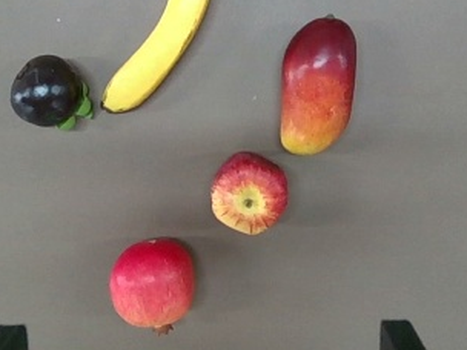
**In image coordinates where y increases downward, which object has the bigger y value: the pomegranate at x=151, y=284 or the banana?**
the pomegranate

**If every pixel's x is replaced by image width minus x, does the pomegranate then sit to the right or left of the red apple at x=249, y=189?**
right

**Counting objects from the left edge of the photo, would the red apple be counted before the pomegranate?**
no

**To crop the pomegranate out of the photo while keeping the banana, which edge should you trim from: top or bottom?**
bottom

